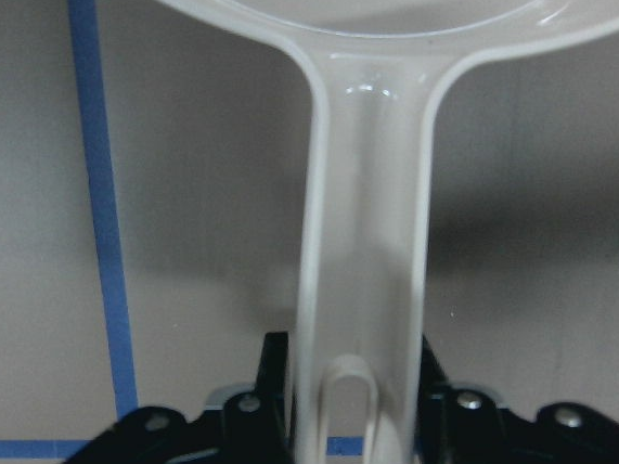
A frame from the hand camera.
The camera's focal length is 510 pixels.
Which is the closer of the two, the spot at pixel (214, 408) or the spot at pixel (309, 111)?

It's the spot at pixel (214, 408).

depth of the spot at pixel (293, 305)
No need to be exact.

Roughly 8 in from the viewpoint.

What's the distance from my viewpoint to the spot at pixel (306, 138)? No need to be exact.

About 8 in from the camera.

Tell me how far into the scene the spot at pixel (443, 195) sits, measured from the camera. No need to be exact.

Estimated at 8 in.

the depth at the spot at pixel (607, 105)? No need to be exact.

The camera is 8 in from the spot at pixel (607, 105).

